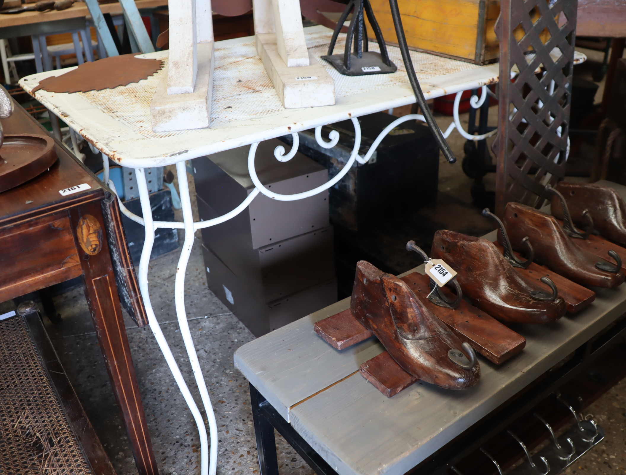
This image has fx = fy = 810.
> Measure the wooden shoe last near x=493, y=280 to the brown metal cabinet near x=265, y=237, straight line.
Options: 0.3 m | 0.6 m
0.6 m
> Measure the black metal hook rod near x=508, y=245 to pixel x=32, y=384, straight line.
Options: 0.3 m | 0.5 m | 0.9 m | 1.6 m
0.9 m
> Measure pixel x=206, y=37 to pixel x=150, y=129, straight line.
Options: 0.2 m | 0.4 m
0.4 m
> What is the depth value of the black metal hook rod near x=508, y=245?
Options: 0.7 m | 0.4 m | 0.2 m | 1.5 m
1.5 m
> Pixel x=150, y=129 or pixel x=206, y=37: which one is farther away from the camera?
Options: pixel x=206, y=37 | pixel x=150, y=129
pixel x=206, y=37
> How far is the brown metal cabinet from where the picture was taken?
Options: 3.3 m | 1.8 m | 1.0 m | 6.1 m
1.8 m
